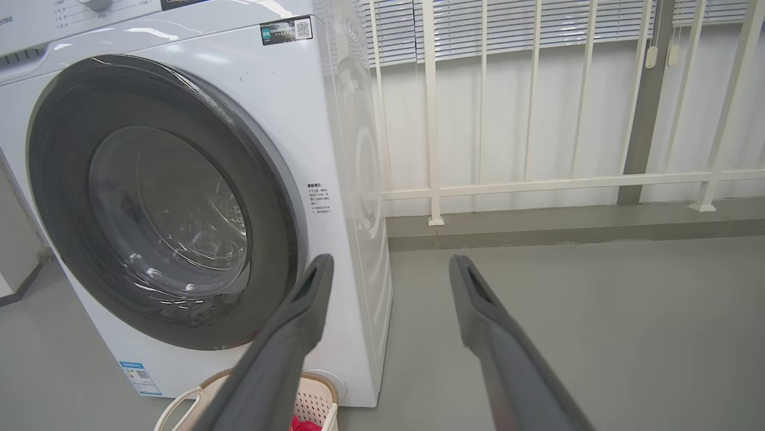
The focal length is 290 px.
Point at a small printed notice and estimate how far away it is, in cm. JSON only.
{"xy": [317, 190], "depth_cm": 43.3}
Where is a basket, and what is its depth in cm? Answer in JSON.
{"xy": [314, 409], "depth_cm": 54.4}
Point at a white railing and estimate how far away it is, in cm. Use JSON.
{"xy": [559, 184], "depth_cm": 117.4}
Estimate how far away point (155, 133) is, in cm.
46.3
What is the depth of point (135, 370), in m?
0.644
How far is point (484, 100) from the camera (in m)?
1.170
